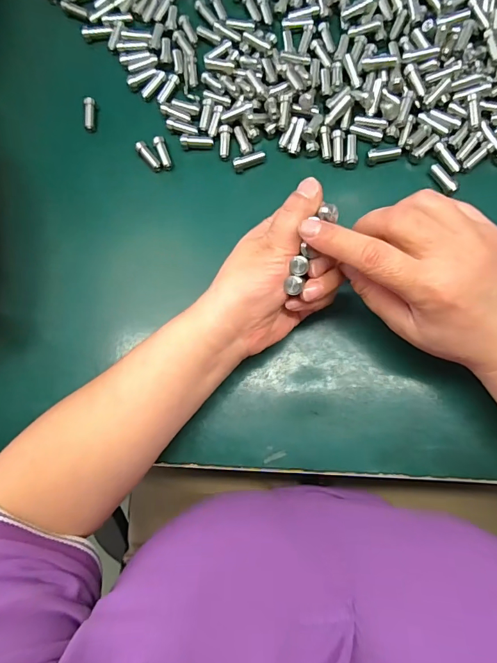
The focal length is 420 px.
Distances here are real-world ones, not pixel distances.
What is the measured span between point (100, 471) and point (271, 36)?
368mm

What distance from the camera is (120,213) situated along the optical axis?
0.35 meters

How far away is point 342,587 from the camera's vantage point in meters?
0.22

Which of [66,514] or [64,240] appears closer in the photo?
[66,514]

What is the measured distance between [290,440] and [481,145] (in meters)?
0.27

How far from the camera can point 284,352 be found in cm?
31.7

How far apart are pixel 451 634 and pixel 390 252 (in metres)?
0.19

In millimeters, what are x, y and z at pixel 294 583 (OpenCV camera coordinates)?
(25, 135, 223)

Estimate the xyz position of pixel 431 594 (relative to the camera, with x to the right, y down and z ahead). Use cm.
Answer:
(9.6, 13.7, 21.8)

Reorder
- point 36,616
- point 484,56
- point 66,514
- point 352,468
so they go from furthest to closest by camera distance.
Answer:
point 484,56
point 352,468
point 66,514
point 36,616

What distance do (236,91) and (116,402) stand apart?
26.6cm

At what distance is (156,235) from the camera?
35.0cm

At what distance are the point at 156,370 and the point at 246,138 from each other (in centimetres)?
20.9

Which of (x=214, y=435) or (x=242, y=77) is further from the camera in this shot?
(x=242, y=77)

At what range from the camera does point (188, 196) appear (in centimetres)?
35.0

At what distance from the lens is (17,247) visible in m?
0.34

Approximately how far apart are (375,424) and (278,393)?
7.3 cm

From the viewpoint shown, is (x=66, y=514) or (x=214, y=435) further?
(x=214, y=435)

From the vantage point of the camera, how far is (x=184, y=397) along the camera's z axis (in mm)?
266

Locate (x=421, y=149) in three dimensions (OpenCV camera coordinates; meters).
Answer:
(0.135, -0.142, 0.327)

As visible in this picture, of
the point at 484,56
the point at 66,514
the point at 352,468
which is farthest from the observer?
the point at 484,56

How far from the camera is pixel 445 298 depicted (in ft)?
0.72

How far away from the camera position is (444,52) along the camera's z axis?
33.6 centimetres
